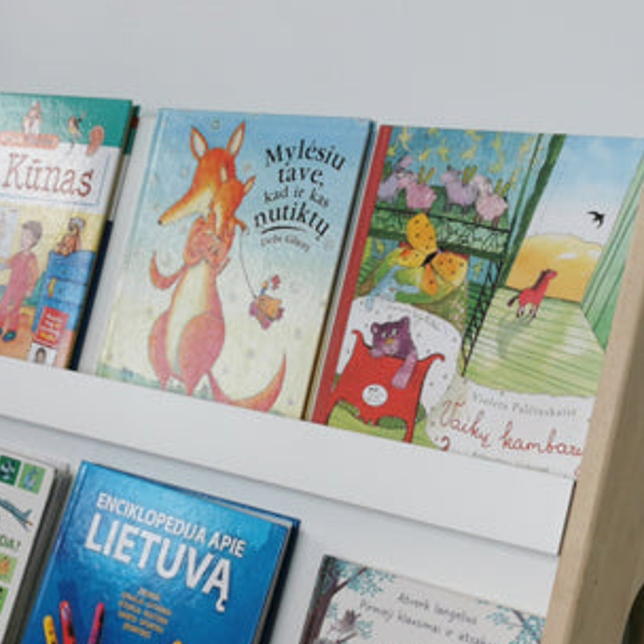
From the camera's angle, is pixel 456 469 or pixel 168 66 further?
pixel 168 66

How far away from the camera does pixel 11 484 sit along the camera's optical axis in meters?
1.57

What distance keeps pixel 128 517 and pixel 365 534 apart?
267 mm

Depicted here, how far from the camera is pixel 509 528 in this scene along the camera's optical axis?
1222 millimetres

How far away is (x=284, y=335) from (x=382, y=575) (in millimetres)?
262

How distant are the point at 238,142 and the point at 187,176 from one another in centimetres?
7

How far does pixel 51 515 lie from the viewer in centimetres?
156

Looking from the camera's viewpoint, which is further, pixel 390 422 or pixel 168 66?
pixel 168 66

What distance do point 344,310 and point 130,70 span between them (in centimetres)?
56

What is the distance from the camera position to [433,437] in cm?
134

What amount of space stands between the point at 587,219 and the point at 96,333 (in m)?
0.58

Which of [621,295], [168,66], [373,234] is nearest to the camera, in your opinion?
[621,295]

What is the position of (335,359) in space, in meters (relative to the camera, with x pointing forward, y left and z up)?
(1.41, -0.01, -0.04)

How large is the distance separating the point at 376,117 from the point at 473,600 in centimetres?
59

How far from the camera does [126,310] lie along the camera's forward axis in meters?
1.54

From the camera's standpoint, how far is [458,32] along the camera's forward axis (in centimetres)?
154

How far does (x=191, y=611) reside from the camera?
1.41 meters

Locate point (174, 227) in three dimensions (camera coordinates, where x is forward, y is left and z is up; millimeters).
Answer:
(1529, 161, 103)

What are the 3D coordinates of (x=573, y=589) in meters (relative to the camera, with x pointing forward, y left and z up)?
(1.17, -0.21, -0.22)

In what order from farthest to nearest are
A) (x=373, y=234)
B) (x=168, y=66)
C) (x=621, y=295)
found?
(x=168, y=66), (x=373, y=234), (x=621, y=295)

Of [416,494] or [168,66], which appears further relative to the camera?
[168,66]

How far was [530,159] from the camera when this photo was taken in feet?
4.40

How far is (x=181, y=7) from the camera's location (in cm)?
175
